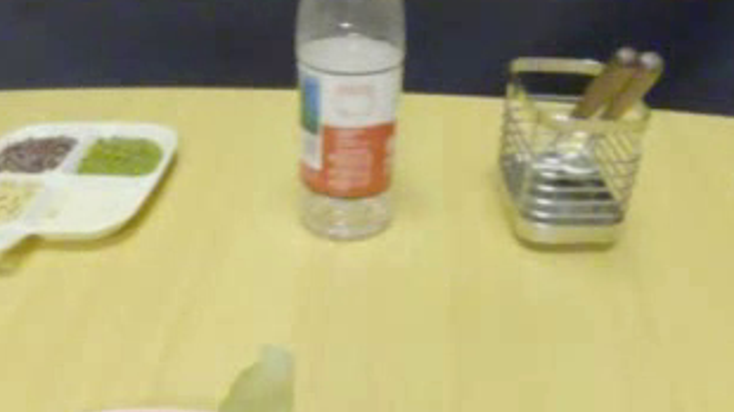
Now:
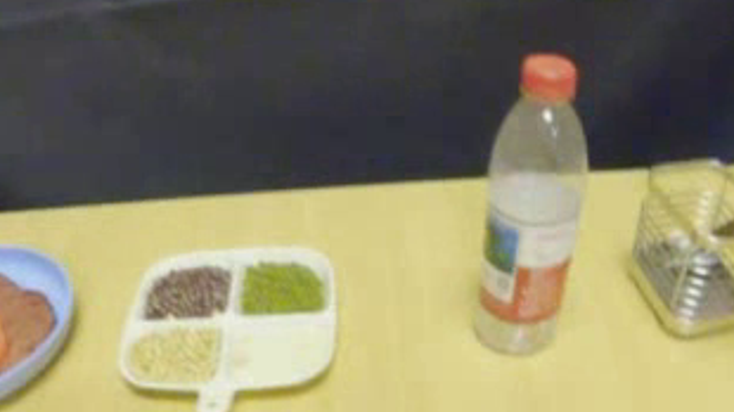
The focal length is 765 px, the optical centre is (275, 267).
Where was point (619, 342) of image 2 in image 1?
[457, 242]
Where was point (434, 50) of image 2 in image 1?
out of view
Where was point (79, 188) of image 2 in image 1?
out of view
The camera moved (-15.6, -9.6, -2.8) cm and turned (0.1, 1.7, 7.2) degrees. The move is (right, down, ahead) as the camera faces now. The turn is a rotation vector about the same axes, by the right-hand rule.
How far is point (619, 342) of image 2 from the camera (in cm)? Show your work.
Match in image 1: (457, 242)
Lens distortion: too large to triangulate
Depth by eye ≈ 53.3 cm
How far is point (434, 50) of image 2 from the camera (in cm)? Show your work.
Match in image 1: out of view, so can't triangulate
Depth by eye ≈ 77.8 cm
